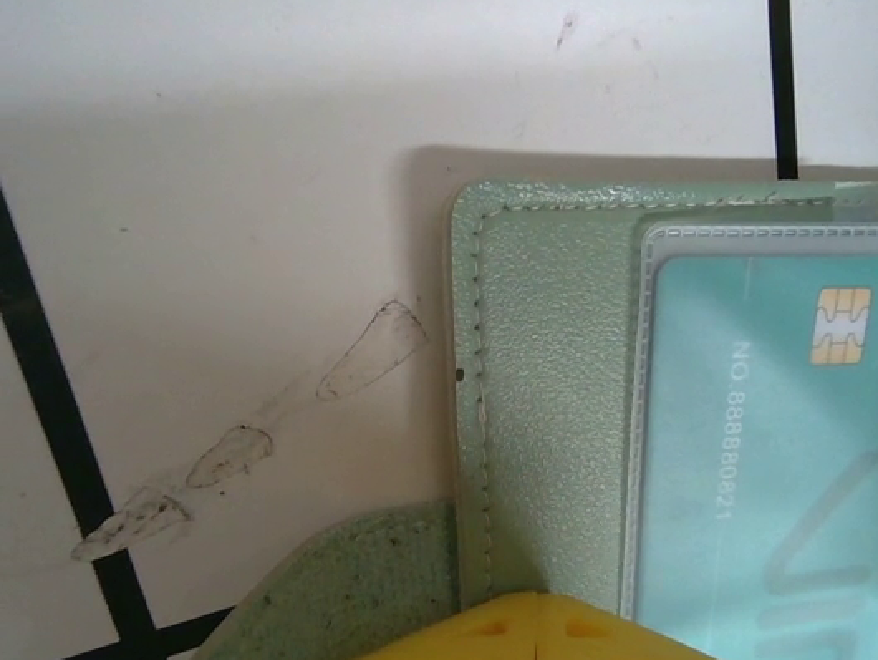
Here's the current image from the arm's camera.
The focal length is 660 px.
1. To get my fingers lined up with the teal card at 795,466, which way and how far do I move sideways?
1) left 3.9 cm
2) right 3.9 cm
2)
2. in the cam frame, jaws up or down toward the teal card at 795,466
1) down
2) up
2)
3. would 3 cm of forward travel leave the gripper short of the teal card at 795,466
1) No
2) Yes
1)
